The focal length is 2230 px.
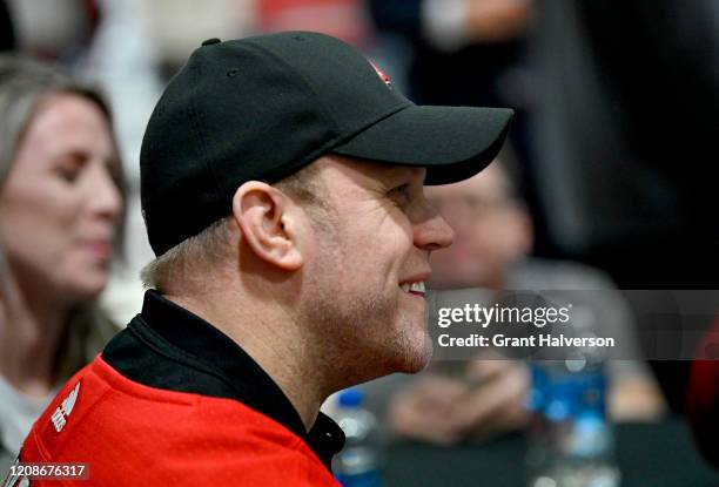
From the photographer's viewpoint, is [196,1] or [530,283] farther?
[196,1]

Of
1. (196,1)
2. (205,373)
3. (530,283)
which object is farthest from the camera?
(196,1)

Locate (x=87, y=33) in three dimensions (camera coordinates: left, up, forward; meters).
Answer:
(1.39, 1.08, 11.43)

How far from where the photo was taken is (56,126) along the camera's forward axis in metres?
4.57

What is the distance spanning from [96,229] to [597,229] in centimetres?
341

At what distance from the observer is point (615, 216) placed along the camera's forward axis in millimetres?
7625

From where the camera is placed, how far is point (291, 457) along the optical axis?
2.33 metres

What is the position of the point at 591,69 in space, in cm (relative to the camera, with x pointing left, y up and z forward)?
(-80, 60, 771)

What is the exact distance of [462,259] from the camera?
568 centimetres

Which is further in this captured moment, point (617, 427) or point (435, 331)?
point (617, 427)

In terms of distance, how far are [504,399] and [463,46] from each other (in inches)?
151

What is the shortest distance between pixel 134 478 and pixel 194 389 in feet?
0.47

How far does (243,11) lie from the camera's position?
37.5ft

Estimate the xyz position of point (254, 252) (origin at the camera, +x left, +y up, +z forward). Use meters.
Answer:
(0.12, -0.01, 2.61)

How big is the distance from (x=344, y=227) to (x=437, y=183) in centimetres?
42

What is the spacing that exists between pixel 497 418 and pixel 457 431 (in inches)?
4.4

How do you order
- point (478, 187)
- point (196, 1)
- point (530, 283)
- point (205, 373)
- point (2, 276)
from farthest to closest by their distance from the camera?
point (196, 1)
point (530, 283)
point (478, 187)
point (2, 276)
point (205, 373)

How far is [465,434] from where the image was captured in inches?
195

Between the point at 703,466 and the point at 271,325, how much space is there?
1.81 metres

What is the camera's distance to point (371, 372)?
9.12ft

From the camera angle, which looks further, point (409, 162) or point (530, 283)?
point (530, 283)

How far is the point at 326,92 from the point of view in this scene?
8.51 feet

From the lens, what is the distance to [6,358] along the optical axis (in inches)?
171
